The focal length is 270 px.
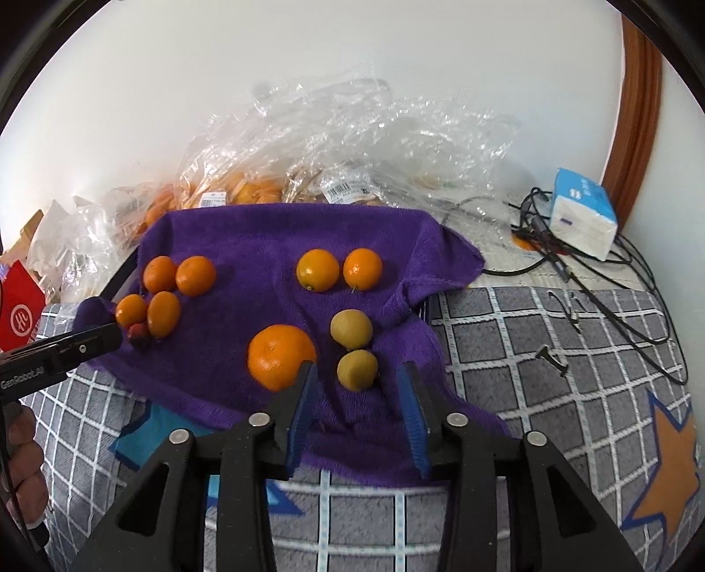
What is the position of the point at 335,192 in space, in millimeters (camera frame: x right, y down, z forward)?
(-23, -111, 266)

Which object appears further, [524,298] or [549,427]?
[524,298]

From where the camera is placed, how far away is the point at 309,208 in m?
0.249

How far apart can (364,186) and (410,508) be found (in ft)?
0.907

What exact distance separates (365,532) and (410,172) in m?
0.332

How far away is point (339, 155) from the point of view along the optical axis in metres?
0.279

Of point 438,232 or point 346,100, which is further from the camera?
point 346,100

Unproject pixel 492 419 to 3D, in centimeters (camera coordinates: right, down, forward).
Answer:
(6.9, 6.1, 11.8)

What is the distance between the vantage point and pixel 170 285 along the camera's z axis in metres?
0.224

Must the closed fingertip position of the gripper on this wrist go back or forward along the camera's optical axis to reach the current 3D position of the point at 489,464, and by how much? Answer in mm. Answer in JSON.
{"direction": "back", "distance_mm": 76}

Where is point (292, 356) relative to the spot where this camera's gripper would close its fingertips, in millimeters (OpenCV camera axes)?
(-37, -5, 17)

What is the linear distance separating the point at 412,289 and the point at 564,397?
133mm

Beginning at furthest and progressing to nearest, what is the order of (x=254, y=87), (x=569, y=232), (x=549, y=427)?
(x=254, y=87), (x=569, y=232), (x=549, y=427)

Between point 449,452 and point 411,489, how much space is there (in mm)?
89

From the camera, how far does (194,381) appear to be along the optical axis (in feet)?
0.553

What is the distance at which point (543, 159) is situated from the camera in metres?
0.310

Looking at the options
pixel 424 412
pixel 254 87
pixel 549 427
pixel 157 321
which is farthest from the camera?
pixel 254 87

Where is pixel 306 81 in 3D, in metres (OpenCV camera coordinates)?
(-0.068, -0.291, 0.271)

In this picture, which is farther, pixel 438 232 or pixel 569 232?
pixel 569 232

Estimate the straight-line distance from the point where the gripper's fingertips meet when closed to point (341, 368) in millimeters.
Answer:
30

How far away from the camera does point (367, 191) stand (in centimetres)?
26.3

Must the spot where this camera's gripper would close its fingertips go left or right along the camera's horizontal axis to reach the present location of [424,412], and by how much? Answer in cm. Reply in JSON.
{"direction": "right", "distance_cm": 1.9}

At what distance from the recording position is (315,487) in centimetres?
12.8

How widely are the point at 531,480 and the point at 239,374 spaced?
17.9 cm

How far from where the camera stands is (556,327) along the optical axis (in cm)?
17.9

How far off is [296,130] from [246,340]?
0.266 metres

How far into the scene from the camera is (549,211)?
1.000ft
